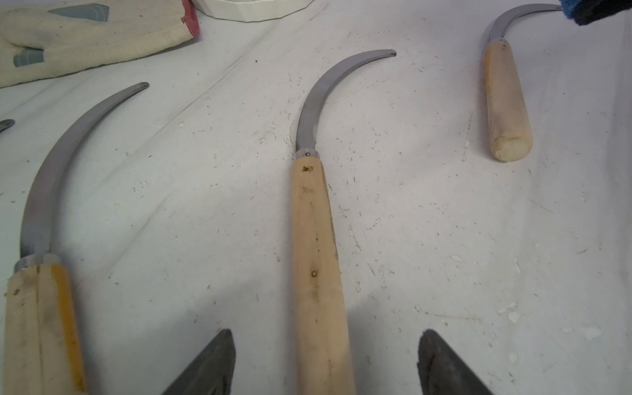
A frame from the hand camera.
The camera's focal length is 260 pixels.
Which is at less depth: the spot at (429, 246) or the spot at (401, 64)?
The spot at (429, 246).
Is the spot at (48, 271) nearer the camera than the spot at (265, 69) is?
Yep.
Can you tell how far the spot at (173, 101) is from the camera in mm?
Approx. 230mm.
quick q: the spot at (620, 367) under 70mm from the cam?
Nope.
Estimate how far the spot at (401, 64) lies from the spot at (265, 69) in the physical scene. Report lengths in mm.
Approx. 130mm.
